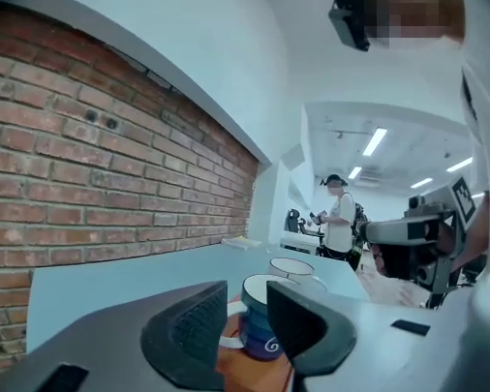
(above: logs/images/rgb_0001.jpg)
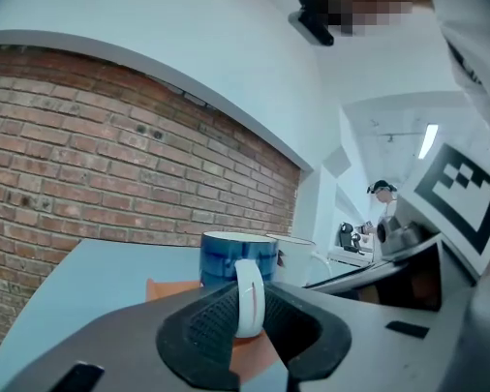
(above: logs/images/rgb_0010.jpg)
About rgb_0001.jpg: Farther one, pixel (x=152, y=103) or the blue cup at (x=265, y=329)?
Pixel (x=152, y=103) is farther.
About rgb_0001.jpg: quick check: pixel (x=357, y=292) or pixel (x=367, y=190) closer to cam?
Pixel (x=357, y=292) is the nearer one.
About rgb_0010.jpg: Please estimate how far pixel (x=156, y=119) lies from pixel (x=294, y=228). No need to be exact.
About 44 in, straight-line.
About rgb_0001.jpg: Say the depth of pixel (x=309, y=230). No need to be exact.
132 in.
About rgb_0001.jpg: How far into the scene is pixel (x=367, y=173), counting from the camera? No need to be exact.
Somewhere near 150 in.
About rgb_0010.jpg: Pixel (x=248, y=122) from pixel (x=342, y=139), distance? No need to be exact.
roughly 32 in
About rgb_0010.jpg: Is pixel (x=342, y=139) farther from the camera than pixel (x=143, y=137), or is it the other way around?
Pixel (x=342, y=139) sits farther back.
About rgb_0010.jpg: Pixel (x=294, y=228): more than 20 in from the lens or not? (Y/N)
Y
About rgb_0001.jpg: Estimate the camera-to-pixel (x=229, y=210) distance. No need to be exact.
Approximately 38 in.
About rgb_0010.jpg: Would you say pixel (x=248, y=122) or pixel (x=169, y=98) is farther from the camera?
I think pixel (x=248, y=122).
